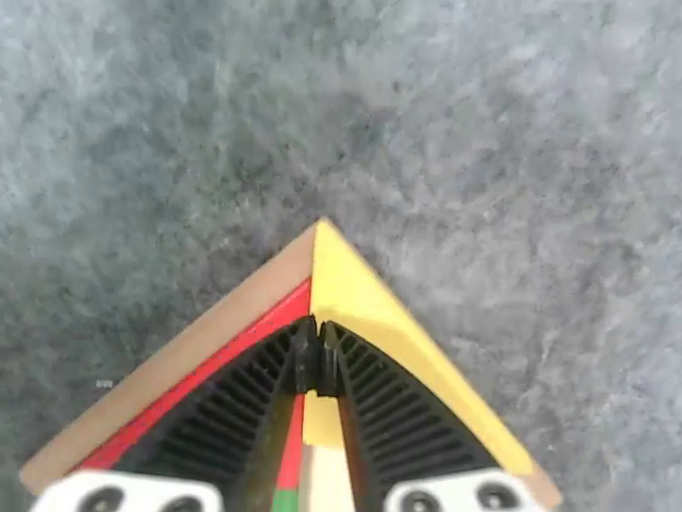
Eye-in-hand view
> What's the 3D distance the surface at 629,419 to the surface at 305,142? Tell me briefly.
The straight-line distance between the surface at 629,419 and the surface at 305,142 is 14.4 centimeters.
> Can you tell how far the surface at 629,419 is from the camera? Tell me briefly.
Measured from the camera, the surface at 629,419 is 16.6 centimeters away.
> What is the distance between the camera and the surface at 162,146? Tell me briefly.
The camera sees the surface at 162,146 at a depth of 13.6 centimeters.
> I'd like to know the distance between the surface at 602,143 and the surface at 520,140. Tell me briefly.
The estimated distance from the surface at 520,140 to the surface at 602,143 is 2.5 centimeters.
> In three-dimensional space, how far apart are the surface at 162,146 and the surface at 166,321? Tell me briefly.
The distance of the surface at 162,146 from the surface at 166,321 is about 5.2 centimeters.
